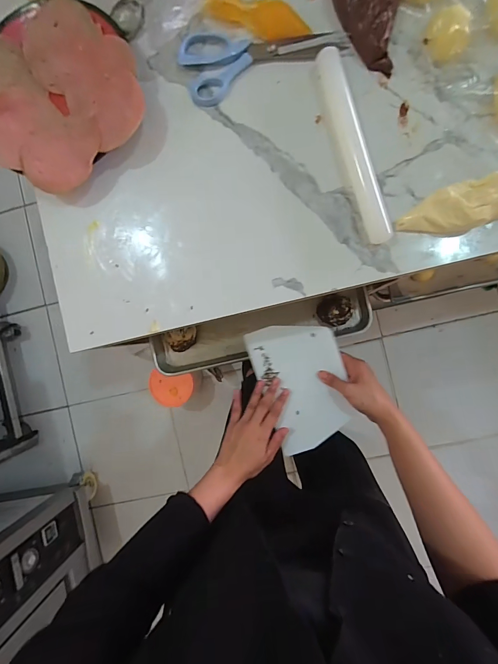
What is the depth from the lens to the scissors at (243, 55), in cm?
40.5
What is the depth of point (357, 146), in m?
0.38
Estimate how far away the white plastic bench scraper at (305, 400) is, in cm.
51.6
